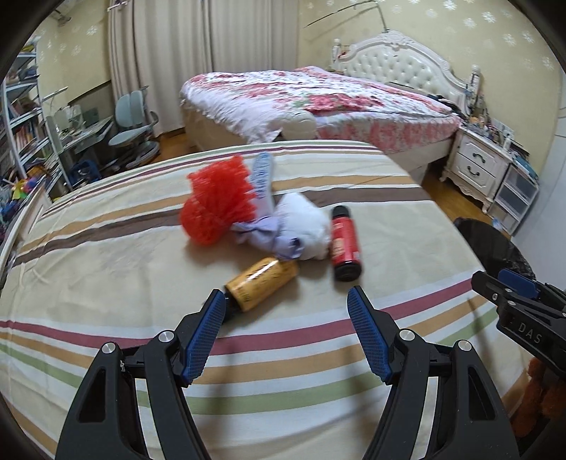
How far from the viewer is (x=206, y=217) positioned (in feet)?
0.524

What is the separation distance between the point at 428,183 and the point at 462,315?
5.680 feet

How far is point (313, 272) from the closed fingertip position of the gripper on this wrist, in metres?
0.042

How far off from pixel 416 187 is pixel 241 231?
0.249 metres

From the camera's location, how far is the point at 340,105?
59.6 centimetres

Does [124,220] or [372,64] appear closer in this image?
[124,220]

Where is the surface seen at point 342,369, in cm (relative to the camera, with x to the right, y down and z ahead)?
(3.5, 8.1, 11.3)

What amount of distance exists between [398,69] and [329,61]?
3.610 ft

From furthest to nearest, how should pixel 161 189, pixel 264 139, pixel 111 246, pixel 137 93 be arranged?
pixel 137 93
pixel 264 139
pixel 161 189
pixel 111 246

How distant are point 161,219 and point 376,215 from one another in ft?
0.768

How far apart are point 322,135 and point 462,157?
1.488 metres

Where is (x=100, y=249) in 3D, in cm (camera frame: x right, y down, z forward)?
(-21.2, 1.3, 18.1)

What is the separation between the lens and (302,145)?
13.51 inches

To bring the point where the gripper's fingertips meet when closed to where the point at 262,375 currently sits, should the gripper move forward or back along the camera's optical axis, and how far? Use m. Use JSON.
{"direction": "back", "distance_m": 0.019}

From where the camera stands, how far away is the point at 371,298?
0.149 metres

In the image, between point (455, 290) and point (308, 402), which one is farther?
point (455, 290)

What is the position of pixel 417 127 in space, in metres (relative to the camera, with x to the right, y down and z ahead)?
(0.665, -0.553, 0.840)

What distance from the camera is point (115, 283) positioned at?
15.3cm

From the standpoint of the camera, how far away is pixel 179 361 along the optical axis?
62 mm

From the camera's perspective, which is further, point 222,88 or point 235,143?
point 222,88

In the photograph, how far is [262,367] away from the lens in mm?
116

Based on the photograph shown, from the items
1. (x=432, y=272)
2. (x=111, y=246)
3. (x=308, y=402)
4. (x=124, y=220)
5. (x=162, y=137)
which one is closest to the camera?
(x=308, y=402)

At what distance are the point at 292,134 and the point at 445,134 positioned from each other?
1315 mm

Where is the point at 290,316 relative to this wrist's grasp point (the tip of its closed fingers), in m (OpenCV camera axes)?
(0.004, 0.018, 0.010)

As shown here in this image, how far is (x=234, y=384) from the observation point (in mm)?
106

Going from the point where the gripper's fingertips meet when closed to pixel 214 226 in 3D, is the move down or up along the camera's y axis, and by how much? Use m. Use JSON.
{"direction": "up", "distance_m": 0.044}

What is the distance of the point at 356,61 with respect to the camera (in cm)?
184.8
